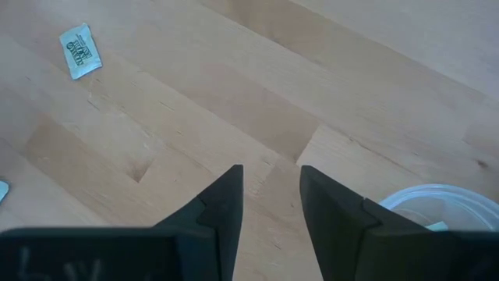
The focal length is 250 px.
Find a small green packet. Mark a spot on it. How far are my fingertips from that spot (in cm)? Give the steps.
Where the fingertips would meet: at (274, 183), depth ≈ 10.9 cm
Small green packet: at (79, 45), depth ≈ 27.7 cm
Ahead = object depth - fingertip depth = 27.7 - 10.9 = 16.8 cm
Right of the fingertips ≈ -19.9 cm
Down from the fingertips ≈ -12.3 cm
Straight-line distance = √(ahead² + right² + down²) = √(16.8² + (-19.9)² + (-12.3)²) = 28.8 cm
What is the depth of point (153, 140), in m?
0.247
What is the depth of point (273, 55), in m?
0.253
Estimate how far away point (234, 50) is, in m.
0.258
